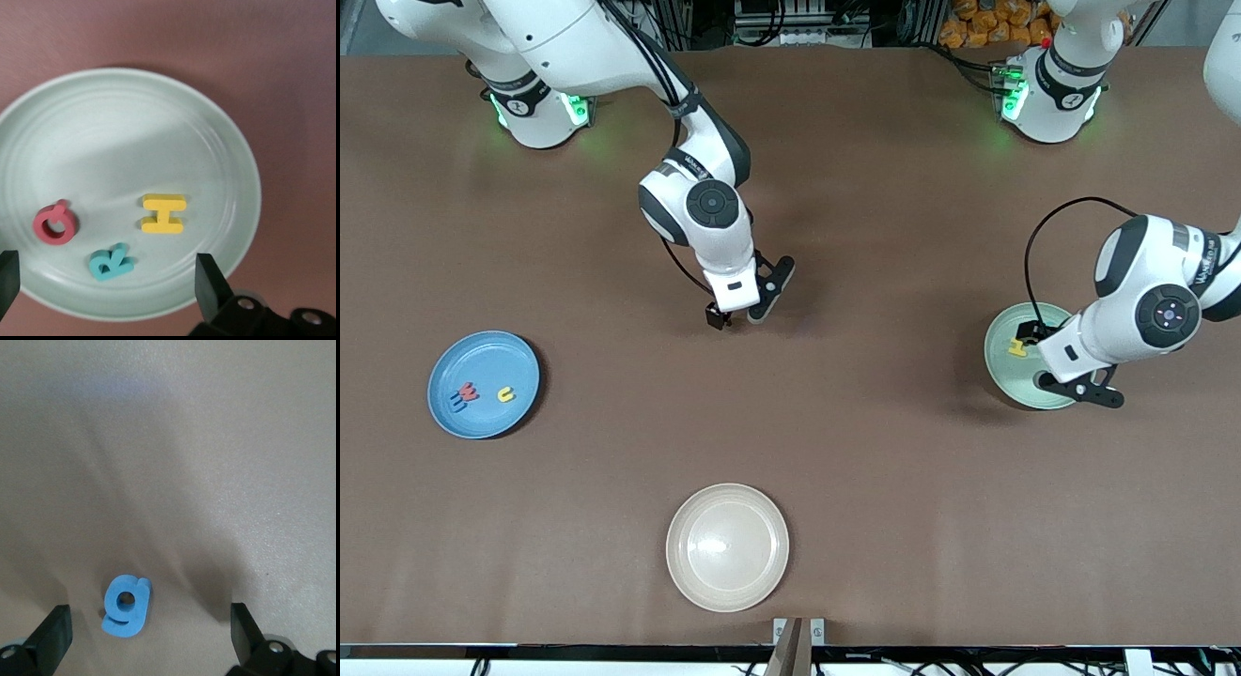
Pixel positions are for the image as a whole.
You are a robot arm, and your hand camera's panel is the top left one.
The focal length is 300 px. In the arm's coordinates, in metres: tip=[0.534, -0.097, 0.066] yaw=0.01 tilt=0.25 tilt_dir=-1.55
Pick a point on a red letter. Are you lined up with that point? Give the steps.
Red letter: at (56, 223)
Where the gripper would land: (113, 205)
Error right in the picture ≈ -0.045 m
Error up in the picture ≈ -0.016 m
Picture right, in the arm's axes = (cos(yaw), sin(yaw)) = (cos(0.01), sin(0.01)) = (1.000, 0.010)
Picture up, in the arm's axes = (-sin(yaw), cos(yaw)) = (-0.010, 1.000)
Move = error right × picture right + error up × picture up = -0.045 × (1.000, 0.010) + (-0.016) × (-0.010, 1.000) = (-0.045, -0.016) m
Goal = tip + move = (0.534, -0.097) + (-0.045, -0.016) = (0.489, -0.113) m
Distance to move = √((-0.045)² + (-0.016)²) = 0.048 m
Lined up (within 0.02 m)? 0.048 ≥ 0.02, so no
